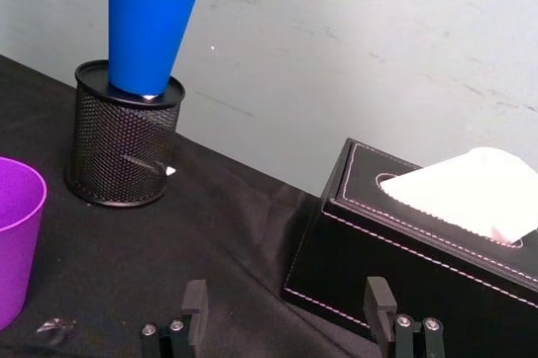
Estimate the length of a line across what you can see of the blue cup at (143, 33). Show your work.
True size ≈ 5.1 cm
Edges: (109, 22), (180, 45)
Size in pixels = √((180 - 109)² + (45 - 22)²) = 75 px
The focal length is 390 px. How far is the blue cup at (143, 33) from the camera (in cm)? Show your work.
Distance = focal length · true size / size in pixels = 390 · 5.1 / 75 = 26.5 cm
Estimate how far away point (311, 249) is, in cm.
26.9
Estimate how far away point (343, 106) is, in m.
0.658
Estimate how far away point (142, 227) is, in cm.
31.2
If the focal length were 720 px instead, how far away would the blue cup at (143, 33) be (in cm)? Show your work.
Distance = focal length · true size / size in pixels = 720 · 5.1 / 75 = 49.0 cm
